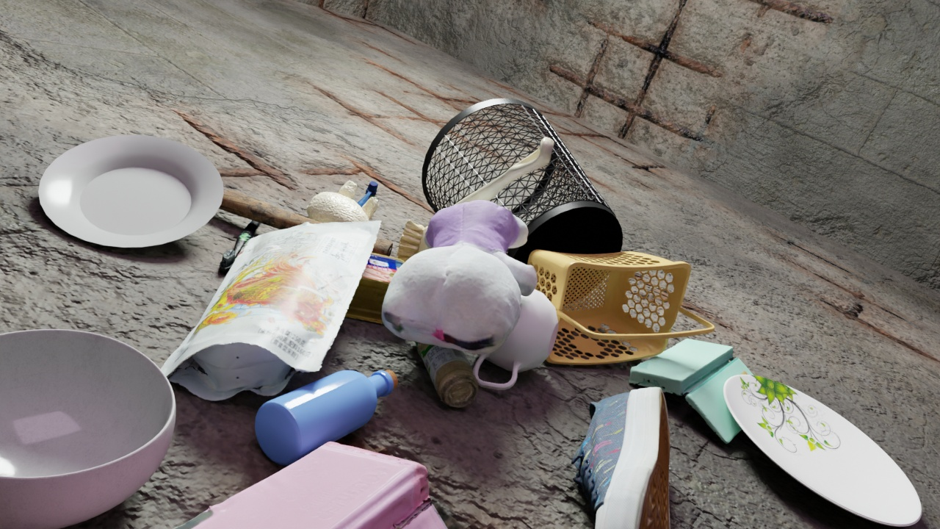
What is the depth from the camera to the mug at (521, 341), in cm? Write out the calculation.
Edges: (546, 296), (481, 387)
True span parallel to the image plane ≈ 11.6 cm
Span in the image = √((546 - 481)² + (387 - 296)²) = 112 px
Focal length ≈ 670 px
Distance from the camera = focal length × true span / span in the image = 670 × 11.6 / 112 = 69.4 cm
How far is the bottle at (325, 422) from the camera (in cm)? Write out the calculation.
Edges: (258, 443), (395, 374)
True span parallel to the image plane ≈ 12.0 cm
Span in the image = √((395 - 258)² + (443 - 374)²) = 153 px
Distance from the camera = focal length × true span / span in the image = 670 × 12.0 / 153 = 52.5 cm
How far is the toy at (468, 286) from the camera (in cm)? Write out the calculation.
Edges: (495, 202), (423, 343)
True span parallel to the image plane ≈ 15.6 cm
Span in the image = √((495 - 423)² + (343 - 202)²) = 158 px
Distance from the camera = focal length × true span / span in the image = 670 × 15.6 / 158 = 66.2 cm
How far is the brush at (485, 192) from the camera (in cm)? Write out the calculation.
Edges: (398, 246), (552, 151)
True span parallel to the image plane ≈ 20.8 cm
Span in the image = √((552 - 398)² + (246 - 151)²) = 181 px
Distance from the camera = focal length × true span / span in the image = 670 × 20.8 / 181 = 77.0 cm
